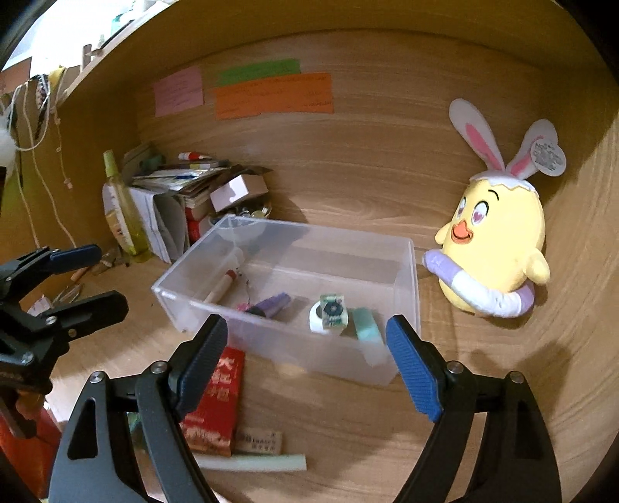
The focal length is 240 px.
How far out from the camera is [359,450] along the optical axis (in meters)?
0.15

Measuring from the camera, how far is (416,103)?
25.1 centimetres

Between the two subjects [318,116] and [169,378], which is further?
[318,116]

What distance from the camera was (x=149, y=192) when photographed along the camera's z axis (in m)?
0.30

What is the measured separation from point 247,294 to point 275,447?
20.1 cm

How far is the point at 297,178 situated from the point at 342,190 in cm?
7.8

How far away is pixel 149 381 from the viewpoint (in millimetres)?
59

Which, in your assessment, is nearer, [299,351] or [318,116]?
[299,351]

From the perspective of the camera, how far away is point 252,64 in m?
0.28

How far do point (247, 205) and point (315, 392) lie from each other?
306mm

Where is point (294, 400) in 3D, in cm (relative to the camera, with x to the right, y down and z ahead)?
(-1.0, 13.6, 19.7)

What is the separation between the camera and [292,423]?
0.580 ft

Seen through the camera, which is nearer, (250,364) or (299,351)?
(299,351)

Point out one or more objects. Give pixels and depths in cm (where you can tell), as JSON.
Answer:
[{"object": "red packet", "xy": [217, 395], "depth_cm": 18.3}, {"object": "yellow plush chick", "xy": [495, 248], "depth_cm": 18.7}, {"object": "purple-black tube", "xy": [271, 304], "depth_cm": 26.7}, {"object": "green label", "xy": [329, 313], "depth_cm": 23.1}, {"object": "clear plastic box", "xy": [271, 337]}, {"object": "mint bar", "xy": [366, 325], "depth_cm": 24.7}]

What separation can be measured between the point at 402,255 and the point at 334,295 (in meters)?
0.11

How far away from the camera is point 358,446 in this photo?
0.506 ft

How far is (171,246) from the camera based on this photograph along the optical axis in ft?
1.17

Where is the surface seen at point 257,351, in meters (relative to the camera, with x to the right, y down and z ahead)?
(-0.049, 0.096, 0.227)
